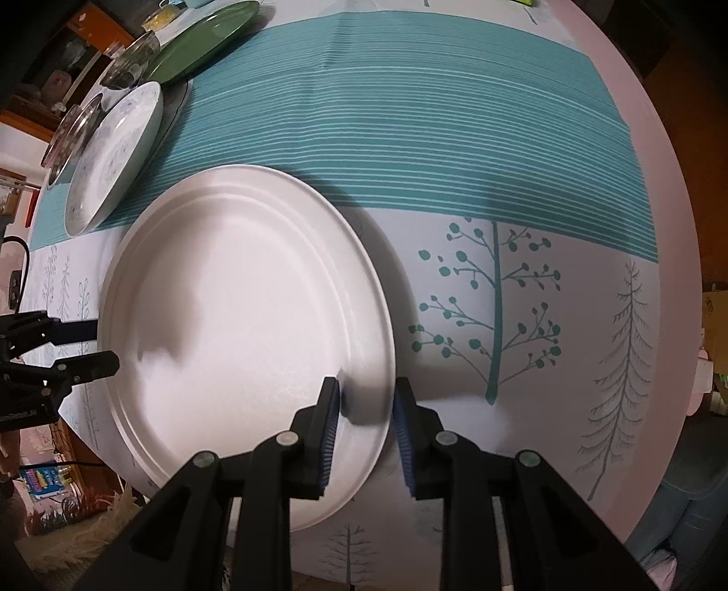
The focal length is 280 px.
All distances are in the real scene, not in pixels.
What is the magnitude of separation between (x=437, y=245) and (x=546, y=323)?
7.1cm

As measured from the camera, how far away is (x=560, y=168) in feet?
0.40

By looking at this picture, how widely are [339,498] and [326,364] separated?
2.77 inches

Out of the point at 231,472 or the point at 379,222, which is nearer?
the point at 231,472

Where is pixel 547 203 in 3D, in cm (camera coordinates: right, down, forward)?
(10.2, -6.1, 12.3)

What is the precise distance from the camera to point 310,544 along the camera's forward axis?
0.445ft

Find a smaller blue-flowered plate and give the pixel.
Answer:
(113, 150)

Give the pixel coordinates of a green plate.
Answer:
(204, 41)

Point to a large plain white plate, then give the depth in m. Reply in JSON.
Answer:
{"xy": [245, 291], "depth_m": 0.140}

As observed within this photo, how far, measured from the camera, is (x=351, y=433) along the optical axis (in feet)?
0.39

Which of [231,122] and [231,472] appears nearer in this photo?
[231,472]

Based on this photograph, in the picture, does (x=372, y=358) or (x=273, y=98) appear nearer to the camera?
(x=372, y=358)

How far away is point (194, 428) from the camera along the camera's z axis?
14.7 cm

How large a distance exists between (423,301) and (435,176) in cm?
6.8

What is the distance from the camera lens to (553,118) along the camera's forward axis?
0.12 meters

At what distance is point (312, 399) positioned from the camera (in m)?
0.13

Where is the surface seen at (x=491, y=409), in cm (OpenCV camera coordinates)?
(6.4, 4.9, 12.5)

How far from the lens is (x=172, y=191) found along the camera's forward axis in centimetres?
13.6

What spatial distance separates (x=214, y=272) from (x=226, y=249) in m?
0.01

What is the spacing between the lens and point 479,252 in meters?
0.13
